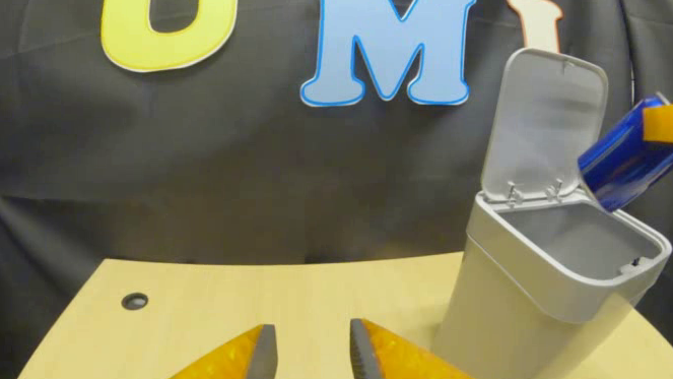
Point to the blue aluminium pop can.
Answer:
[624, 165]

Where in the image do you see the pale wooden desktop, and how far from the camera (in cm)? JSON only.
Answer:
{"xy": [184, 317], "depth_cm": 50.6}

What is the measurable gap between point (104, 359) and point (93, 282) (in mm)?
252

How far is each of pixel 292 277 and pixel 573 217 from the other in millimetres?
550

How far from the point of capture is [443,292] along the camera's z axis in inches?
25.08

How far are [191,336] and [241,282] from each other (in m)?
0.184

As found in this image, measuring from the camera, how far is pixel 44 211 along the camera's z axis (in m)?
0.531

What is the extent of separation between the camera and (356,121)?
0.599 m

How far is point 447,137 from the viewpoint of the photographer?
647mm

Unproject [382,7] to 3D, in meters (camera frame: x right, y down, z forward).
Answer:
(0.095, -0.384, 0.520)

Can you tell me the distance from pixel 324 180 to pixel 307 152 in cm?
7.2

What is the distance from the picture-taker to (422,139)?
2.094ft

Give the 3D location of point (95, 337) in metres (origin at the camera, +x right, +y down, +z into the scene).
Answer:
(-0.410, 0.305, 0.398)

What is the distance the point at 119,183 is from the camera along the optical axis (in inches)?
21.73

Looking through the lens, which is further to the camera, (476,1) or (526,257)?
(476,1)

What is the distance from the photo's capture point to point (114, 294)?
1.719ft

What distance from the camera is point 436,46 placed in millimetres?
566

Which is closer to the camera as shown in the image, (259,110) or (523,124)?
(523,124)
